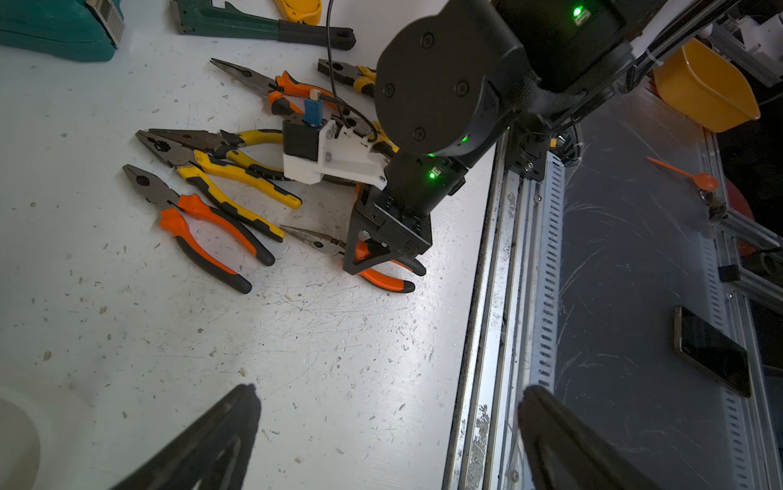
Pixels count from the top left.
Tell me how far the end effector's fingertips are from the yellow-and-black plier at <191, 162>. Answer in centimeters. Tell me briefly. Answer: Approximately 30.9 cm.
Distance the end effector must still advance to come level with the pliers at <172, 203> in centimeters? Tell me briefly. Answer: Something like 19.5 cm.
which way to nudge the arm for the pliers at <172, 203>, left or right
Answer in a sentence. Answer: It's left for the pliers at <172, 203>.
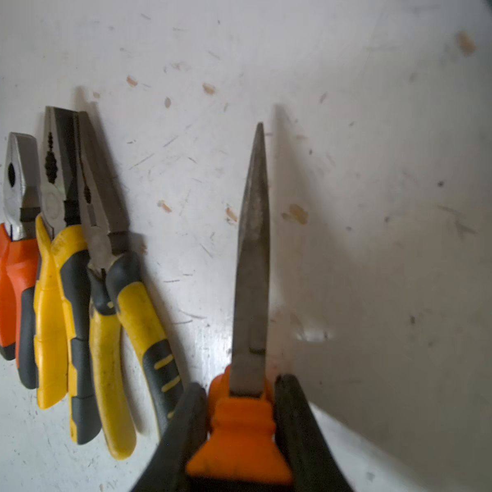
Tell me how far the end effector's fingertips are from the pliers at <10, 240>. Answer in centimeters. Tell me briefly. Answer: Approximately 16.4 cm.
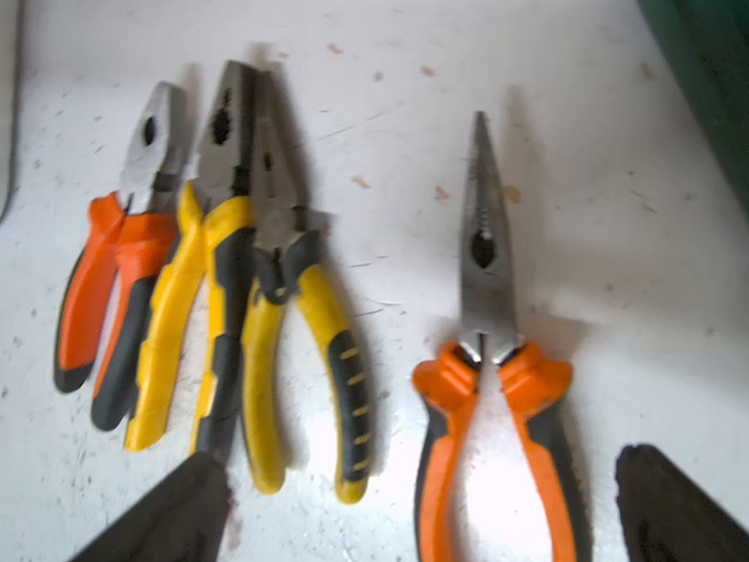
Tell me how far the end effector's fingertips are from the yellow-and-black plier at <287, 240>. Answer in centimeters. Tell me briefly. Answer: Approximately 10.3 cm.
